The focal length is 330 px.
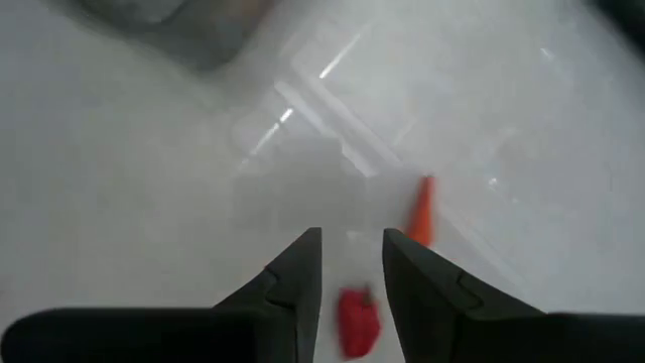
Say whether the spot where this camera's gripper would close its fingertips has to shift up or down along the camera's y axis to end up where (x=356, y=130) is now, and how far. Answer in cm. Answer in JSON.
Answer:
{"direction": "up", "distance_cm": 5.0}

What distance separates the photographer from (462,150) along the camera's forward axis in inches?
7.79

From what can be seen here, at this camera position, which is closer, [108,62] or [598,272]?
[108,62]

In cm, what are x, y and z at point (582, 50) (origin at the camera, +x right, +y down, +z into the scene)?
(15.7, -8.0, 19.7)

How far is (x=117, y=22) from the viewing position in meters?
0.184

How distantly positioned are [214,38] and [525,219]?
21.6 centimetres

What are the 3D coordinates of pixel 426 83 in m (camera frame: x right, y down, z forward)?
(0.062, -0.059, 0.194)

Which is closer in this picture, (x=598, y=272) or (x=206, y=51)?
(x=206, y=51)

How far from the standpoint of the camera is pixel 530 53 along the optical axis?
0.641 ft

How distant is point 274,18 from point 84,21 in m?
0.108

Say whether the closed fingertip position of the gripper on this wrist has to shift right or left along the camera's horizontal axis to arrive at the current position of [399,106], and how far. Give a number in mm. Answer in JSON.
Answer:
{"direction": "right", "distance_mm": 35}

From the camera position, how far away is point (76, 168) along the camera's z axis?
189mm

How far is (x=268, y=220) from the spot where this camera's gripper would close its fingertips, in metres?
0.097

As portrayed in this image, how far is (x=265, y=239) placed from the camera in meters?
0.197

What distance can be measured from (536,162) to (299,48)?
15.9 centimetres

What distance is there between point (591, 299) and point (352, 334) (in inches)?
6.20

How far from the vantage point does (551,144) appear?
0.656 ft

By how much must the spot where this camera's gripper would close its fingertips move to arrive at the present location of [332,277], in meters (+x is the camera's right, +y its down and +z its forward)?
(-0.005, 0.039, 0.091)

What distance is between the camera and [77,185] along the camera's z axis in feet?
0.623

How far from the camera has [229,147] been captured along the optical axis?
0.630ft

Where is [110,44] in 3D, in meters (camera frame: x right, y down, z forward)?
(-0.121, -0.079, 0.185)

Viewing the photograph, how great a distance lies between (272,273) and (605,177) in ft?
0.756

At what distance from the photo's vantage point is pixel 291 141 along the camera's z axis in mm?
193

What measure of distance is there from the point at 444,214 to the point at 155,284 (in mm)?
180
